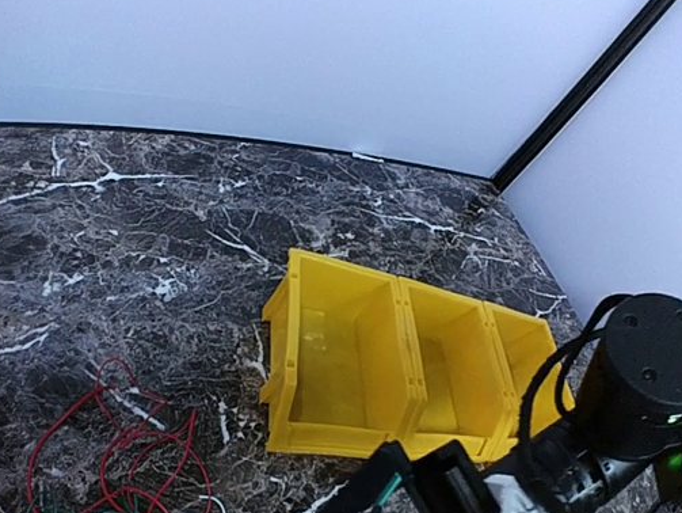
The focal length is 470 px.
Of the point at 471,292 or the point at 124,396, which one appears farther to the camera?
the point at 471,292

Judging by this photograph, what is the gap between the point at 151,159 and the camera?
531mm

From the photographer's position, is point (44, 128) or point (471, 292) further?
point (471, 292)

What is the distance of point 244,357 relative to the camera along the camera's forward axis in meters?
0.428

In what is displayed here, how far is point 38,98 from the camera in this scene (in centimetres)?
47.6

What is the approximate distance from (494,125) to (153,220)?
66.4 cm

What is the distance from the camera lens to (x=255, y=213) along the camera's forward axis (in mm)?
559

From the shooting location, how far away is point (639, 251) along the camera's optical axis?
75.3 cm

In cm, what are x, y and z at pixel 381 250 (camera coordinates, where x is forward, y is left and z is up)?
(62.6, -5.5, 0.8)

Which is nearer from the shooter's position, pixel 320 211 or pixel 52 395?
pixel 52 395

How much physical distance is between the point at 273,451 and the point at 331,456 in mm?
70

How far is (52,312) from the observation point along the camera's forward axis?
35.9 centimetres

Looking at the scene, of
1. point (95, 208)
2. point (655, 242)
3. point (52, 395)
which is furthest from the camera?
point (655, 242)

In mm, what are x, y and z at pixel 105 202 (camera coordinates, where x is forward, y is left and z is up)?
(460, 255, 60)

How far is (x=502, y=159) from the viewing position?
37.80 inches

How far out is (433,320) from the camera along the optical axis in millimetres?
529

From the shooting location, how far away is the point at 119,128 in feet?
1.843

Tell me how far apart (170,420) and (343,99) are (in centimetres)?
52.0

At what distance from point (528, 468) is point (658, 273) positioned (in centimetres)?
72.4

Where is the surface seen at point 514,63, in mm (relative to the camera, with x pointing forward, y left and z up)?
(732, -299, 343)

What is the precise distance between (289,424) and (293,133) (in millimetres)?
477

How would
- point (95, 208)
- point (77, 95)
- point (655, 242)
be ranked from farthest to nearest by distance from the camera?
point (655, 242) → point (77, 95) → point (95, 208)

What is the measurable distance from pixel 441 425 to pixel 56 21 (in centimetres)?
62.8
